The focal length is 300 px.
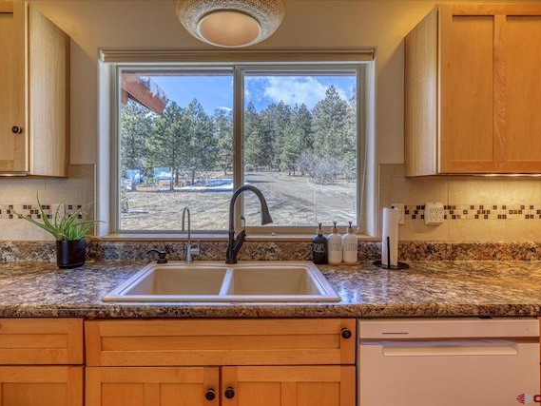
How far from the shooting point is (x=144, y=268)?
1.49 meters

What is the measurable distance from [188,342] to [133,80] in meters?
1.56

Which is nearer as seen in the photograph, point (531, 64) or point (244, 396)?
point (244, 396)

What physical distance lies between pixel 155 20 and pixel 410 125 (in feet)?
4.98

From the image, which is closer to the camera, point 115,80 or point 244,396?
point 244,396

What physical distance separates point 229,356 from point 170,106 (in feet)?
4.72

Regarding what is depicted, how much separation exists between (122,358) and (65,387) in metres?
0.22

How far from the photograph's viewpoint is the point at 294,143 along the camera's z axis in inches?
71.1

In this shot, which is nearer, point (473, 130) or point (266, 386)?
point (266, 386)

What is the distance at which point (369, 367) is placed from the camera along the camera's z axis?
998 mm

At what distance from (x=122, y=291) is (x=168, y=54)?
1.27 m

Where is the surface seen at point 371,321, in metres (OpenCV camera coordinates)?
(0.34, 0.40, 1.00)

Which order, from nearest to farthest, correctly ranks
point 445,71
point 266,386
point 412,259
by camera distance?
point 266,386 → point 445,71 → point 412,259

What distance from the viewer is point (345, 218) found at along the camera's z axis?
1810 millimetres

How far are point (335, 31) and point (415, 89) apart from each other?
0.55m

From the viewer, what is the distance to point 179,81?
72.0 inches

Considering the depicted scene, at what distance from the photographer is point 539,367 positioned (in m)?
1.01

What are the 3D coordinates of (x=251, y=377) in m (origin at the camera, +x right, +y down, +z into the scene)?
(-0.06, 0.59, 1.01)

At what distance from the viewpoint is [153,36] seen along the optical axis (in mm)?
1675

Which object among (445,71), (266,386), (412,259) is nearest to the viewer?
(266,386)

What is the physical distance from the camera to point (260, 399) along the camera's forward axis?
1.01 metres

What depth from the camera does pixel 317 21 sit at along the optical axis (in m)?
1.68

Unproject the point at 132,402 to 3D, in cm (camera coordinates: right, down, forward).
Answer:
(-46, 67, 101)
